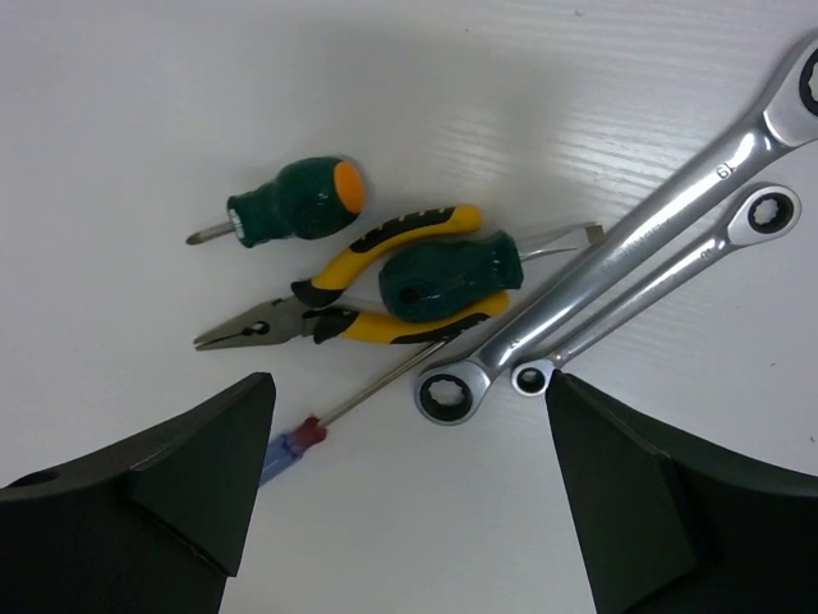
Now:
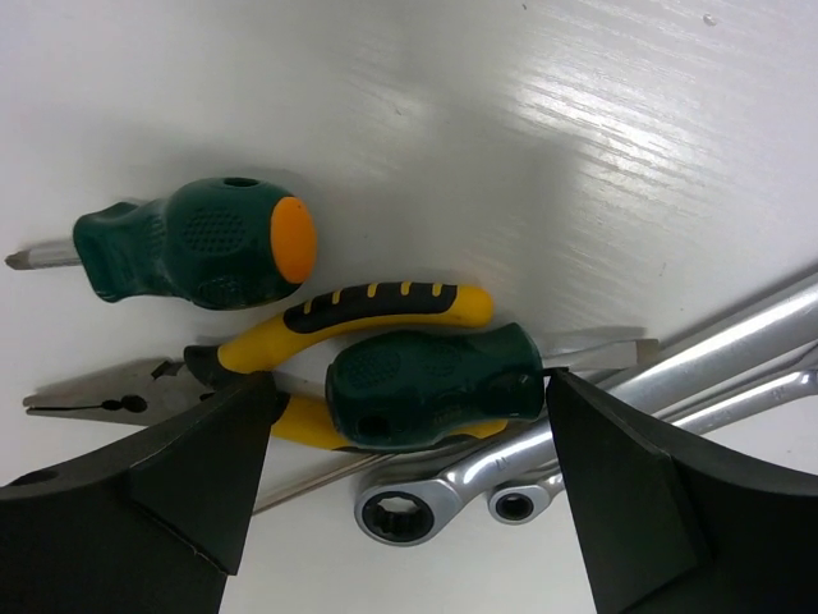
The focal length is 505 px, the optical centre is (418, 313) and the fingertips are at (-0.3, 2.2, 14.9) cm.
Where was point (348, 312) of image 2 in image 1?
[389, 233]
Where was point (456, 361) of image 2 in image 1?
[461, 255]
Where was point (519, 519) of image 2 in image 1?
[535, 390]
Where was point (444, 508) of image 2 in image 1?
[478, 386]
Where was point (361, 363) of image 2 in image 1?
[398, 260]
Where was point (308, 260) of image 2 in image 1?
[360, 197]
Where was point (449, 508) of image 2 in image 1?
[482, 386]
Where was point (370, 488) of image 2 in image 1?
[423, 373]
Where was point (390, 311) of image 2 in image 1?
[414, 226]
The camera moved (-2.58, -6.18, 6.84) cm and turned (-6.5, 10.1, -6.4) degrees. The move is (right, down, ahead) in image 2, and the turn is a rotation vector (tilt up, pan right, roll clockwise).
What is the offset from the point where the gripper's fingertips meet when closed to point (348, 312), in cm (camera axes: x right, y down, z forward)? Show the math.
Same point in image 1: (389, 233)
Lens distortion: small
Without the rotation = (389, 233) rotated by (6.5, -10.1, 6.4) degrees = (309, 162)
Parallax in y = 162 - 312 = -150 px
Pixels from centre = 162 - 313 = -151 px
Depth = (focal length * move down - pixels from centre * move ahead) / parallax = (505 * (-6.18) - (-151) * 6.84) / (-150) = (-3120.9 - (-1032.84)) / (-150) = -2088.06 / (-150) = 13.9 cm
Right of the camera = (x - centre x) * depth / focal length = (348 - 418) * 13.9 / 505 = -1.9 cm
Down from the camera = (y - centre y) * depth / focal length = (312 - 313) * 13.9 / 505 = 0.0 cm
Offset = (right, down, depth) - fingertips = (-1.9, 0.0, 13.9) - (-0.3, 2.2, 14.9) = (-1.6, -2.2, -1.0) cm
Between the fingers? no
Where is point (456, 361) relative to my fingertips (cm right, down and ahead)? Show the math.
Same point in image 1: (461, 255)
Lens distortion: small
Without the rotation = (461, 255) rotated by (6.5, -10.1, 6.4) degrees = (381, 196)
Parallax in y = 196 - 361 = -165 px
Pixels from centre = 196 - 313 = -117 px
Depth = (focal length * move down - pixels from centre * move ahead) / parallax = (505 * (-6.18) - (-117) * 6.84) / (-165) = (-3120.9 - (-800.28)) / (-165) = -2320.62 / (-165) = 14.1 cm
Right of the camera = (x - centre x) * depth / focal length = (456 - 418) * 14.1 / 505 = 1.1 cm
Down from the camera = (y - centre y) * depth / focal length = (361 - 313) * 14.1 / 505 = 1.3 cm
Offset = (right, down, depth) - fingertips = (1.1, 1.3, 14.1) - (-0.3, 2.2, 14.9) = (1.4, -0.9, -0.8) cm
Between the fingers? maybe
